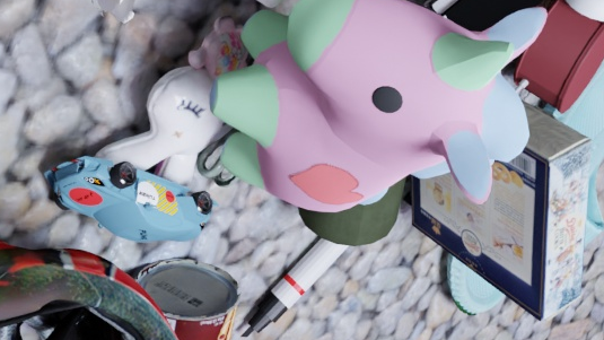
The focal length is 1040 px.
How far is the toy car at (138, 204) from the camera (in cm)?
62.0
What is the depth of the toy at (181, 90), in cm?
63.3
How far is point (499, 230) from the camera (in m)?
0.725
